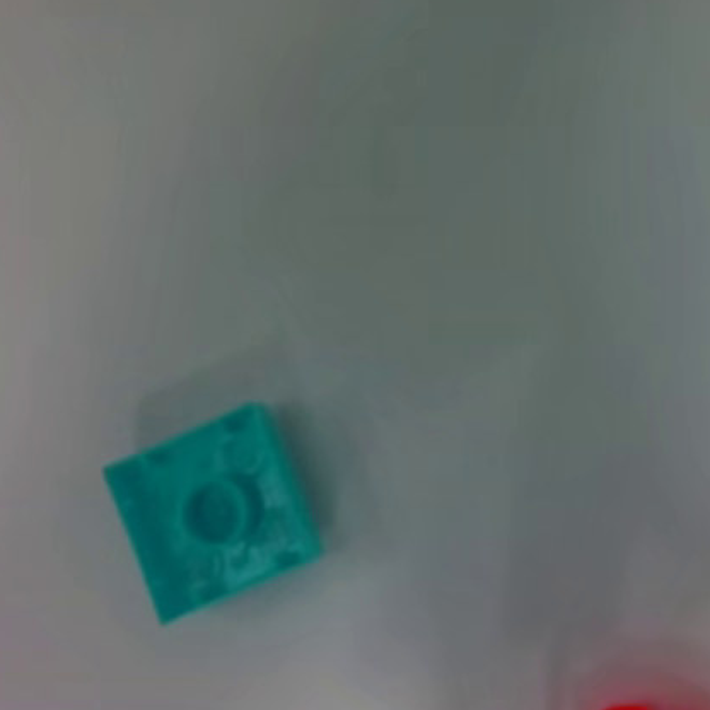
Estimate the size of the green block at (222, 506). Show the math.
Physical size ≈ 3.3 cm
Opposite edges: (131, 545), (293, 476)
Size in the image = √((293 - 131)² + (545 - 476)²) = 176 px
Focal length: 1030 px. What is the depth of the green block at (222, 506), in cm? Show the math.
Depth = focal length · physical size / size in the image = 1030 · 3.3 / 176 = 19.3 cm
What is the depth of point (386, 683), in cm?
20.0
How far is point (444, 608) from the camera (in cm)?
20.0
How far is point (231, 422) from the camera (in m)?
0.20
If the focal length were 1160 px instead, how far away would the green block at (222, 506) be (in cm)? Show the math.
Depth = focal length · physical size / size in the image = 1160 · 3.3 / 176 = 21.8 cm
